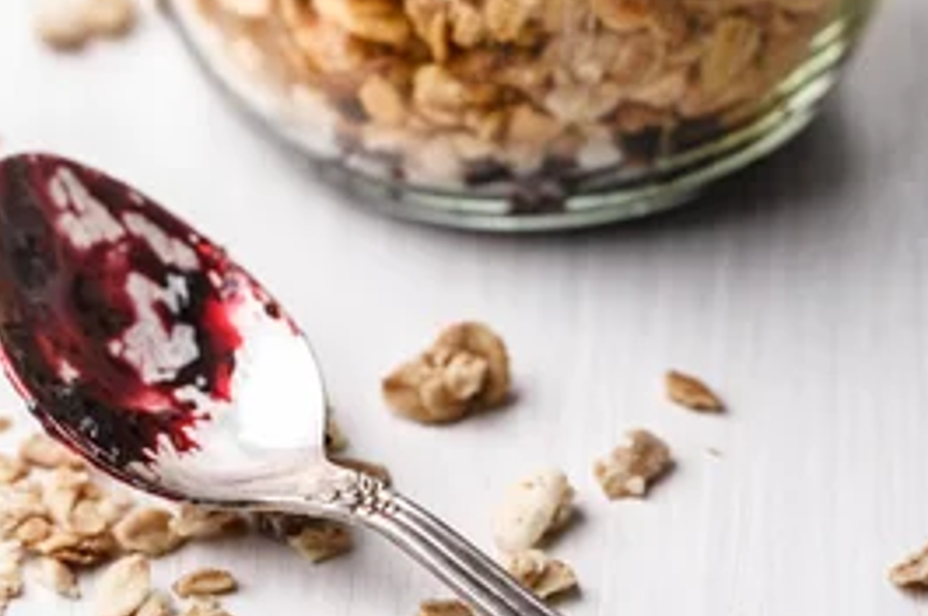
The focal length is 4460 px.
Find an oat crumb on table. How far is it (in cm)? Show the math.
Pixel: (453, 376)
Edge pixels: (386, 404), (506, 351)
Apparent size = sqrt((506 - 386)^2 + (404 - 351)^2) = 131 px
Real size: about 1.3 cm
Distance from the camera = focal length * real size / apparent size = 4460 * 1.3 / 131 = 44.3 cm
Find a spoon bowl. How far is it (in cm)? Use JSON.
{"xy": [141, 337], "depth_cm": 44.3}
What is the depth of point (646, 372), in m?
0.45
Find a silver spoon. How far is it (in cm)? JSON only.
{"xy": [257, 442], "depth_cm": 43.4}
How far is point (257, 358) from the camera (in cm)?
44.3
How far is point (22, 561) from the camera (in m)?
0.43
